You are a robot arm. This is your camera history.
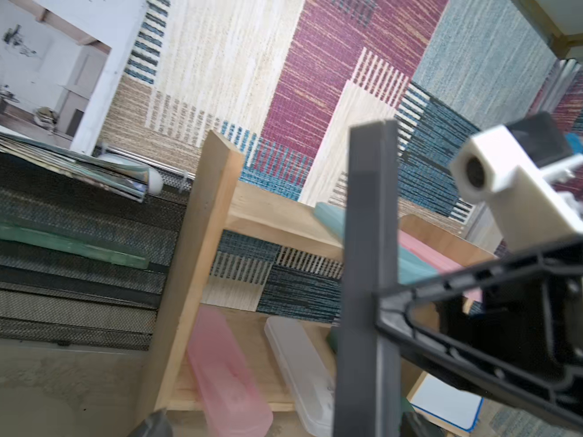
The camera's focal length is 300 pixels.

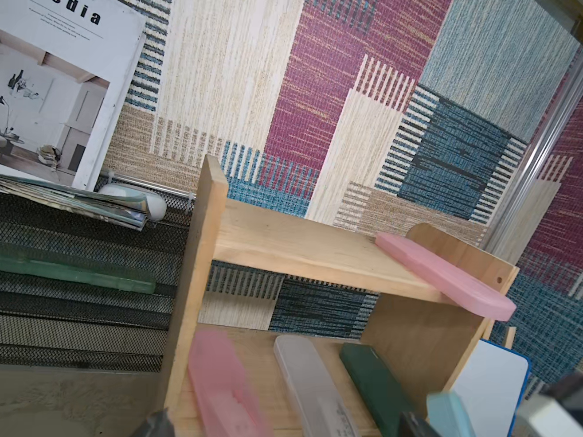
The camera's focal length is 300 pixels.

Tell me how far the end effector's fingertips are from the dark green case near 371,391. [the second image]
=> 42.1 centimetres.
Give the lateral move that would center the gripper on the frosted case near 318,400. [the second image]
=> Right 4.2 centimetres.
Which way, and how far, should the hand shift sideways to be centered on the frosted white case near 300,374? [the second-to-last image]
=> Right 1.7 centimetres.
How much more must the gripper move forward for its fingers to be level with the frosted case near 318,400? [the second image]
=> 22.6 centimetres.
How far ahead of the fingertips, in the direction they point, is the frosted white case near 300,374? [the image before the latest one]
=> 25.4 centimetres.
